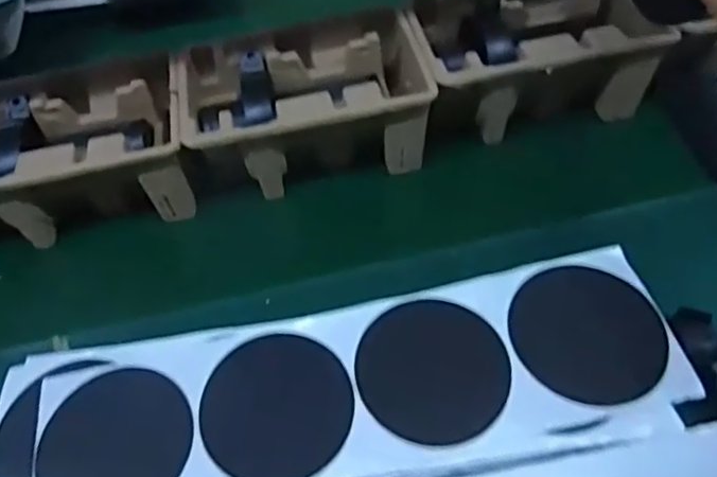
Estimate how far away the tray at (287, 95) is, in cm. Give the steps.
Opposite edges: (178, 135), (436, 83)
Real span: about 25.7 cm
Span in the image = sqrt((436 - 178)^2 + (135 - 83)^2) = 263 px
Focal length: about 630 px
Distance from the camera = focal length * real span / span in the image = 630 * 25.7 / 263 = 61.6 cm
